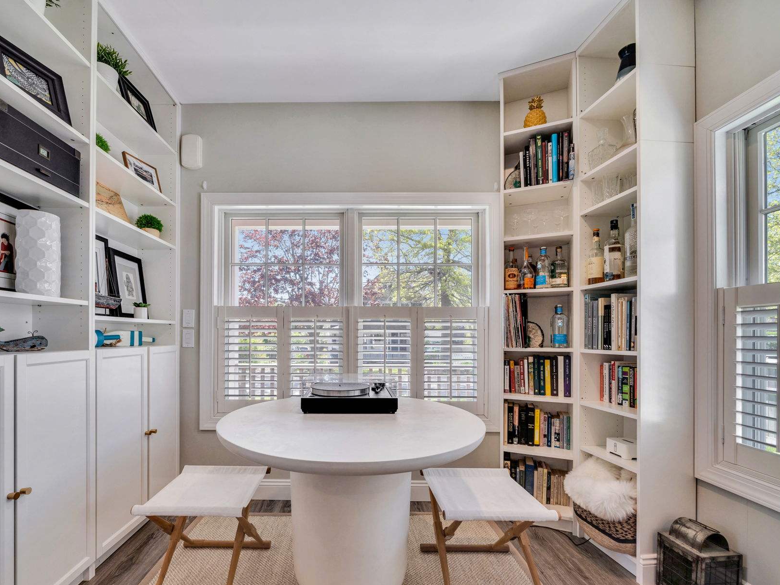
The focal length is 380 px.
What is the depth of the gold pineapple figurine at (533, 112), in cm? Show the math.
Endpoints: (535, 96), (535, 126)
Real size ≈ 17.9 cm
Apparent size = 126 − 96 = 30 px
Depth = focal length × real size ÷ apparent size = 380 × 17.9 ÷ 30 = 226.7 cm
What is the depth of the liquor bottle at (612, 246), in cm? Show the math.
Endpoints: (613, 219), (613, 279)
Real size ≈ 31.3 cm
Apparent size = 279 − 219 = 60 px
Depth = focal length × real size ÷ apparent size = 380 × 31.3 ÷ 60 = 198.2 cm
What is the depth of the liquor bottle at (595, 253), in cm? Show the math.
Endpoints: (594, 228), (594, 283)
Real size ≈ 29.9 cm
Apparent size = 283 − 228 = 55 px
Depth = focal length × real size ÷ apparent size = 380 × 29.9 ÷ 55 = 206.6 cm
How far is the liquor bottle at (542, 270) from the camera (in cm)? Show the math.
Endpoints: (544, 246), (542, 288)
Real size ≈ 24.7 cm
Apparent size = √((544 − 542)² + (288 − 246)²) = 42 px
Depth = focal length × real size ÷ apparent size = 380 × 24.7 ÷ 42 = 223.5 cm
